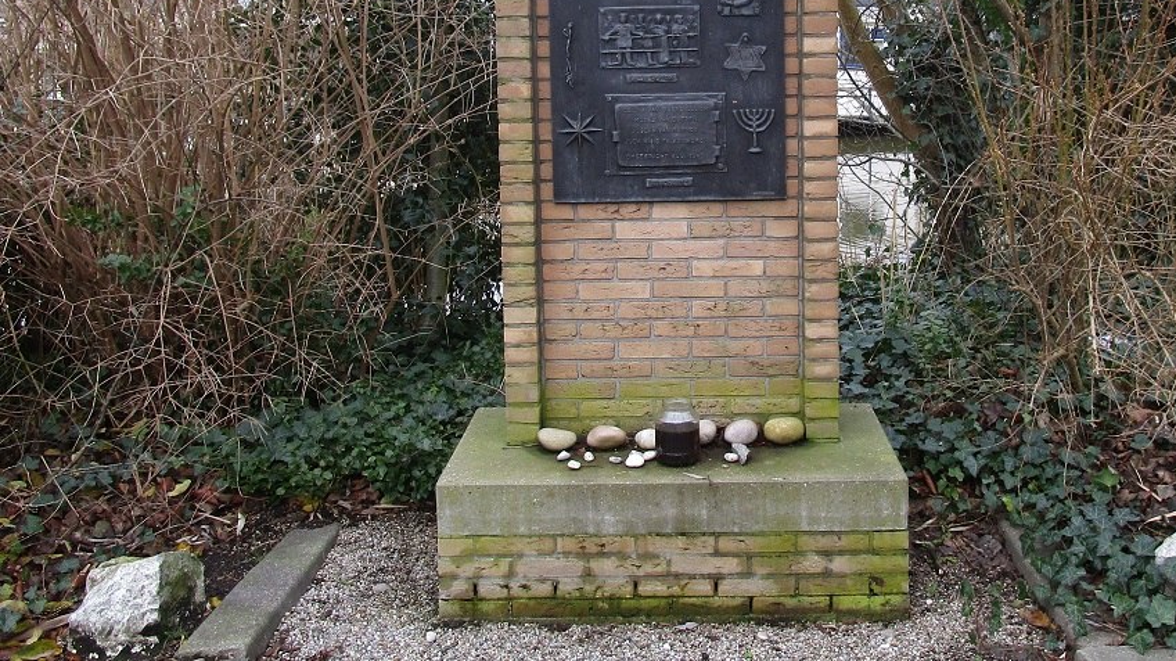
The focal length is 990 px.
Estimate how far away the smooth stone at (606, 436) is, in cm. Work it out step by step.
Opposite edges: (585, 438), (628, 438)
Actual span ~ 16.6 cm
Span in the image = 628 - 585 = 43 px
Depth = focal length * actual span / span in the image = 990 * 16.6 / 43 = 382.2 cm
